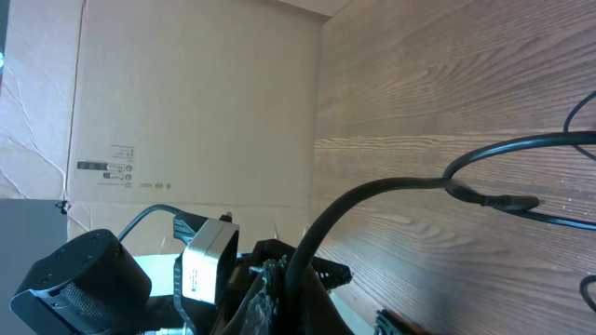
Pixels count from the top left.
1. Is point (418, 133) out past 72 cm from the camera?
no
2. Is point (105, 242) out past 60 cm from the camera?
no
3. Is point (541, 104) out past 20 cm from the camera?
yes
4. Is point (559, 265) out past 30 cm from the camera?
yes
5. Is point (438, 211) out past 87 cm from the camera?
no
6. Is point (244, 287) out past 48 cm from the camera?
no
